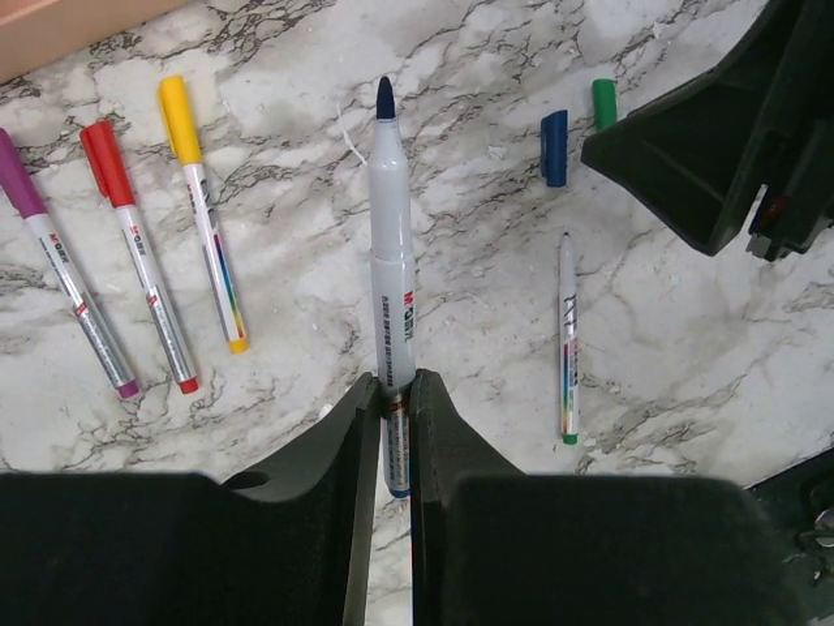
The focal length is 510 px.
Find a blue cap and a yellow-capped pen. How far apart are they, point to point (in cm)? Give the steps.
Blue cap: pixel (554, 124), depth ≈ 28.5 cm
Yellow-capped pen: pixel (172, 94), depth ≈ 24.7 cm
Difference in the image plane ≈ 19.6 cm
Depth difference = 28.5 − 24.7 = 3.8 cm
Distance = √(difference in the image plane² + depth difference²) = √(19.6² + 3.8²) = 20.0 cm
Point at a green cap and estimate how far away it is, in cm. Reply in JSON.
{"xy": [603, 90], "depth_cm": 28.7}
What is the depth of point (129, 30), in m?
0.249
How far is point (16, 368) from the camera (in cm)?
26.2
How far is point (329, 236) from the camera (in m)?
0.281
